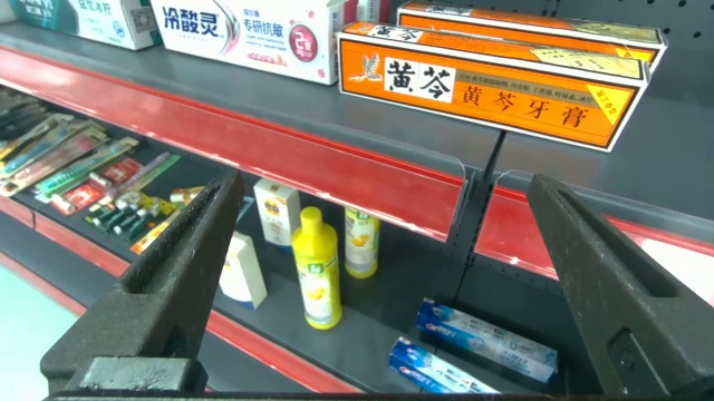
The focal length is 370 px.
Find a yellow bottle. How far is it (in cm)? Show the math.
Location: (316, 235)
Edge pixels: (297, 269), (338, 266)
Apparent span = sqrt((338 - 297)^2 + (269 - 266)^2) = 41 px
Actual span ≈ 5.5 cm
Distance from the camera = focal length * actual span / apparent span = 370 * 5.5 / 41 = 49.6 cm
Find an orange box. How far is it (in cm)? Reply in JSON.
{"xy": [638, 42], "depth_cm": 24.8}
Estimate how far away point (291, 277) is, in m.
0.651
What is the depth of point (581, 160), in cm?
22.2
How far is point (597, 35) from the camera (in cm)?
25.6
